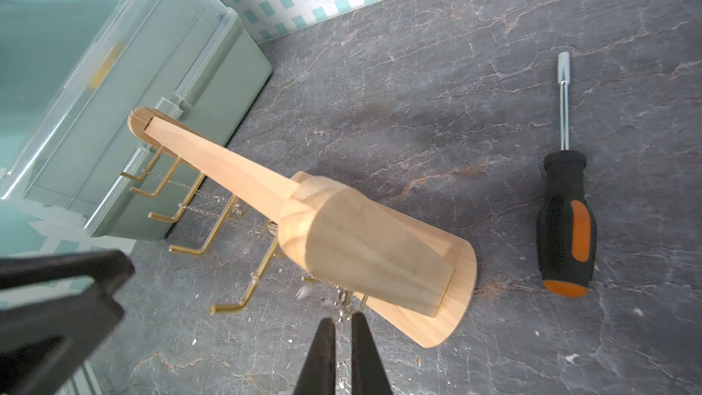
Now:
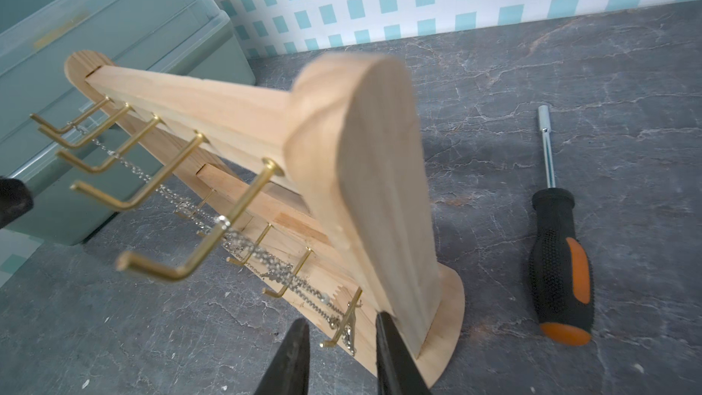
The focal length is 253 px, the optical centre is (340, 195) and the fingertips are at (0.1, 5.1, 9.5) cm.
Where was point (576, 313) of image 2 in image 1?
[574, 271]
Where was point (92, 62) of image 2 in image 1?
[146, 116]
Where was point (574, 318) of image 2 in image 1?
[572, 275]
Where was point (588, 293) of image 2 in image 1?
[587, 252]
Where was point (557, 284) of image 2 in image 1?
[557, 247]
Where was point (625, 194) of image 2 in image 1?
[648, 143]
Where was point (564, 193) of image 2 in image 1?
[575, 155]
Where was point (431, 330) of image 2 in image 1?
[446, 293]
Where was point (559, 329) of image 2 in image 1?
[558, 285]
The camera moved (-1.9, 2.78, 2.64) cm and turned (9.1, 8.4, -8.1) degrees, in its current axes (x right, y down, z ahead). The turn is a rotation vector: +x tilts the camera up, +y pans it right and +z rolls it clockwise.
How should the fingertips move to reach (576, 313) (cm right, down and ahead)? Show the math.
In image 1: (574, 271)
Lens distortion: small
With the camera's turn undone = (574, 271) rotated by (-9.1, -8.4, 8.1) degrees = (511, 335)
Shift in x = 511 − 576 = -65 px
Pixels from centre = 511 − 340 = 171 px
Depth = (focal length × move right − pixels from centre × move ahead) ÷ shift = (253 × (-1.9) − 171 × 2.64) ÷ (-65) = (-480.7 − 451.44) ÷ (-65) = -932.14 ÷ (-65) = 14.3 cm
Right of the camera ≈ 13.4 cm
Down from the camera ≈ 6.3 cm
Offset = (right, down, depth) − fingertips = (13.4, 6.3, 14.3) − (0.1, 5.1, 9.5) = (13.3, 1.2, 4.8) cm
Between the fingers? no
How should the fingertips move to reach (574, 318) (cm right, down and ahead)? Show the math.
In image 1: (572, 275)
Lens distortion: small
With the camera's turn undone = (572, 275) rotated by (-9.1, -8.4, 8.1) degrees = (510, 339)
Shift in x = 510 − 574 = -64 px
Pixels from centre = 510 − 340 = 170 px
Depth = (focal length × move right − pixels from centre × move ahead) ÷ shift = (253 × (-1.9) − 170 × 2.64) ÷ (-64) = (-480.7 − 448.8) ÷ (-64) = -929.5 ÷ (-64) = 14.5 cm
Right of the camera ≈ 13.5 cm
Down from the camera ≈ 6.6 cm
Offset = (right, down, depth) − fingertips = (13.5, 6.6, 14.5) − (0.1, 5.1, 9.5) = (13.4, 1.5, 5.0) cm
Between the fingers? no
